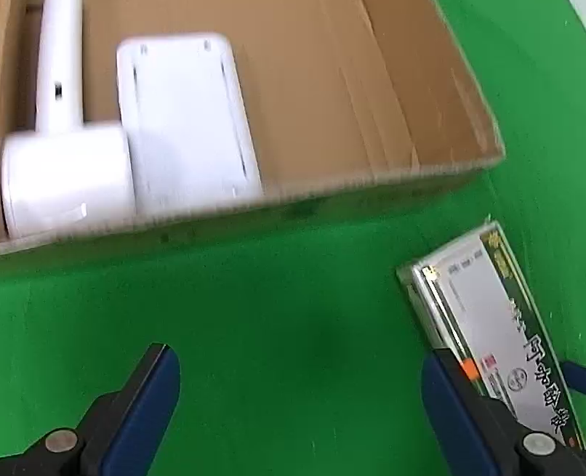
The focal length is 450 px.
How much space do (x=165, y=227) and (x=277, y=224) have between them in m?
0.065

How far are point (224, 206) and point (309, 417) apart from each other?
0.423 ft

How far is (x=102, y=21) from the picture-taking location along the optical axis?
240 mm

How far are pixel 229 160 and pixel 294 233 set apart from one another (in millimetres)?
59

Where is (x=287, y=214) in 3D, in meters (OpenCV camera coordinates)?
(-0.003, -0.012, 0.216)

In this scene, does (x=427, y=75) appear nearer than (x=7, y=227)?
No

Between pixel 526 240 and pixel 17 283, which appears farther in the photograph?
pixel 526 240

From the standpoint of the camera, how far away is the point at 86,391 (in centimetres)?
20.7

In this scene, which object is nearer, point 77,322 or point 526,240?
point 77,322

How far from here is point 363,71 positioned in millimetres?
286

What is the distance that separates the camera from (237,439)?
0.221m

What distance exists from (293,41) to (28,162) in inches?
7.26

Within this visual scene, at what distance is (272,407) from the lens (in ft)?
0.754

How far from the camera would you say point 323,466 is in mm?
228

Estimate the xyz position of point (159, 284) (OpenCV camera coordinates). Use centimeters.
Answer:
(-7.1, 2.5, 23.1)

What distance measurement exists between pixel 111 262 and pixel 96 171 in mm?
58

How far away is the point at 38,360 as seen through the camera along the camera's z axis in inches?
8.02

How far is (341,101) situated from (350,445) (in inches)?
8.25

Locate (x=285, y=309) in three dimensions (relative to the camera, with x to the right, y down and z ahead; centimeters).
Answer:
(-0.4, 4.0, 24.5)

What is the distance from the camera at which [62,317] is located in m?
0.213

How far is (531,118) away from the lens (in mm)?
342
